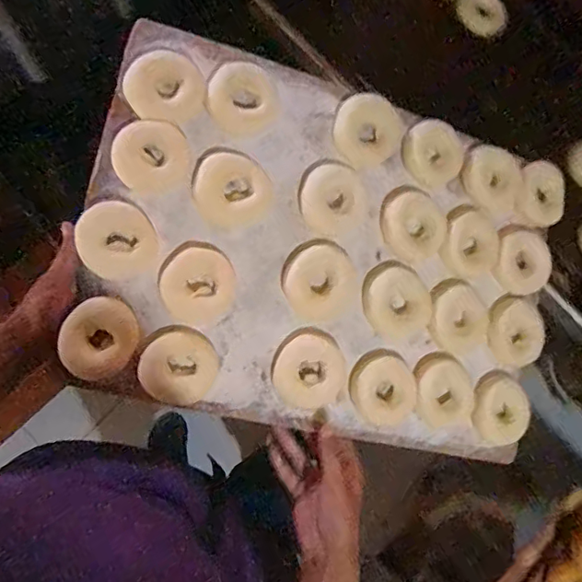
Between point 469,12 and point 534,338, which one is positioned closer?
point 534,338

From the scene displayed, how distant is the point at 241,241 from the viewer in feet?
2.002

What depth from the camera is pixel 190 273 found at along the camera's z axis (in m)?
0.586

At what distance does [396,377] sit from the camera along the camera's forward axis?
0.647 metres

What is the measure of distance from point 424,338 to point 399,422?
0.110 metres

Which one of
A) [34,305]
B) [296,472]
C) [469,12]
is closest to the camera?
[34,305]

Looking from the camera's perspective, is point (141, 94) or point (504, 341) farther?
point (504, 341)

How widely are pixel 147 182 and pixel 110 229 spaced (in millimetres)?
68

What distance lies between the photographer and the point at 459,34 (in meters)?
1.056

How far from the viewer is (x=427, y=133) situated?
26.81 inches

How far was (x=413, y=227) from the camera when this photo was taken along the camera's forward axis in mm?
664

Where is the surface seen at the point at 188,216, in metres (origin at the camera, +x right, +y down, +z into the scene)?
(-0.117, -0.084, 0.598)

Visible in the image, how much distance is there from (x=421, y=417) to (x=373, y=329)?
127mm

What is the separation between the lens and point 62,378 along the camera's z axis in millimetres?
564

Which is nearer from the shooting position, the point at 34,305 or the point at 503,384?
the point at 34,305

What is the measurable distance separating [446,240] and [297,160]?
0.216 metres

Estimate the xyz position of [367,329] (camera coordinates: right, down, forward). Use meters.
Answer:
(0.094, 0.047, 0.642)

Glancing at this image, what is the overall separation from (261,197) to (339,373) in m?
0.226

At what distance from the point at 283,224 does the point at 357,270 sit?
0.353 ft

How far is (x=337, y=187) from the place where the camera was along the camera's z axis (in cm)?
63.5

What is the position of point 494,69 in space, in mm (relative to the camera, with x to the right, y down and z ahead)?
(418, -454, 1077)

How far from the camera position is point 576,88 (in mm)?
1036

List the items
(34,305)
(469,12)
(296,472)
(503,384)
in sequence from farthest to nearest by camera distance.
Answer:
(469,12) > (503,384) > (296,472) > (34,305)
